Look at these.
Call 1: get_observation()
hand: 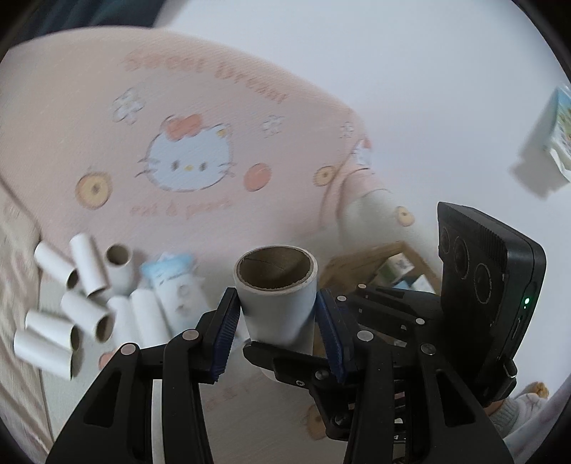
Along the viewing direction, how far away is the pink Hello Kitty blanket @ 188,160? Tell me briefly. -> Its depth is about 373mm.
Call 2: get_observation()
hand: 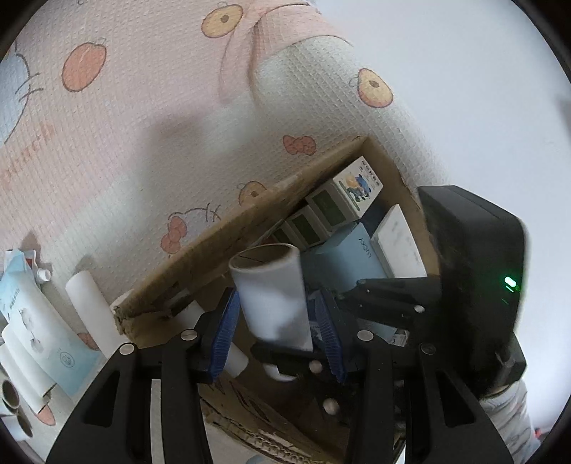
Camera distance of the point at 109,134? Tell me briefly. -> Its depth is about 216mm.
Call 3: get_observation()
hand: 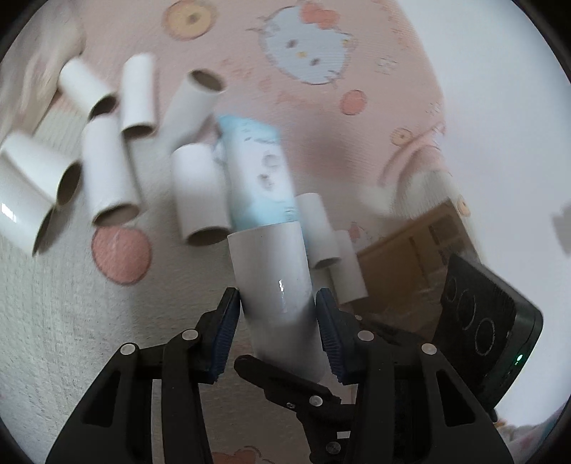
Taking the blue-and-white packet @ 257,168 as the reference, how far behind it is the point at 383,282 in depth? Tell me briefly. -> The gap is 39mm.
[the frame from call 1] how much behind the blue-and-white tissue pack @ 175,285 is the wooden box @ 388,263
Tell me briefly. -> The wooden box @ 388,263 is 108mm farther back.
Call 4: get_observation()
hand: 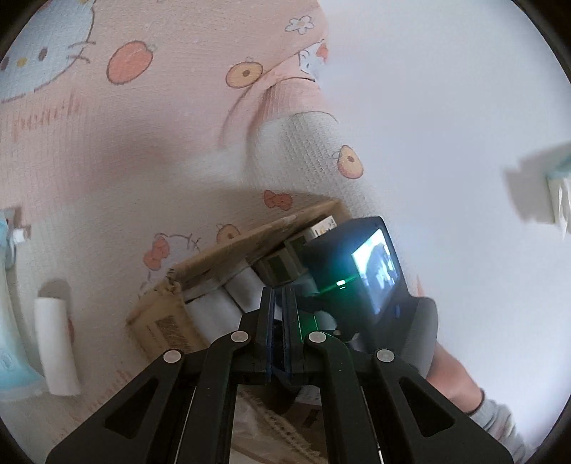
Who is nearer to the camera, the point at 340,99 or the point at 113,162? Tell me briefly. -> The point at 113,162 is closer.
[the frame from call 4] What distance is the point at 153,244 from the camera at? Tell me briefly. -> About 284mm.
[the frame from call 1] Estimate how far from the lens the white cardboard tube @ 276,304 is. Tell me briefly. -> The white cardboard tube @ 276,304 sits about 105mm away.
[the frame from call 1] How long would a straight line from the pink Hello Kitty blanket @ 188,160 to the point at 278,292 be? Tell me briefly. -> I'd say 365mm.
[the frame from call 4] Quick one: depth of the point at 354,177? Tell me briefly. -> 332mm from the camera.
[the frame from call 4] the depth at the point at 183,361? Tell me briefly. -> 65mm.
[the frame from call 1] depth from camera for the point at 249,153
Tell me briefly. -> Its depth is about 453mm.
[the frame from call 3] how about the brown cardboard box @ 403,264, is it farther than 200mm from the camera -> yes
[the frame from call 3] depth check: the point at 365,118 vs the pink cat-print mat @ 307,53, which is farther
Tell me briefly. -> The point at 365,118 is more distant.
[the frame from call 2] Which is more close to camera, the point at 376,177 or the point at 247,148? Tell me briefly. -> Should be the point at 376,177.
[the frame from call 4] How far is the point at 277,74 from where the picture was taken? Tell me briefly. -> Estimated at 316mm.
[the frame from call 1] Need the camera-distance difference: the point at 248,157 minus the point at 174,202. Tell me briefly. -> Around 71mm, I think.
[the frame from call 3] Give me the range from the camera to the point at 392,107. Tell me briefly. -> I'd estimate 418mm.
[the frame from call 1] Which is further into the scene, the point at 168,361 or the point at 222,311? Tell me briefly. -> Looks like the point at 222,311.
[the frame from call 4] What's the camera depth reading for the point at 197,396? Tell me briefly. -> The camera is 48mm from the point at 197,396.
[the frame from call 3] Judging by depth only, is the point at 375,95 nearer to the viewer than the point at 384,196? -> yes
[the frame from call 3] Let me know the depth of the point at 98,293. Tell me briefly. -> Roughly 122mm from the viewpoint.
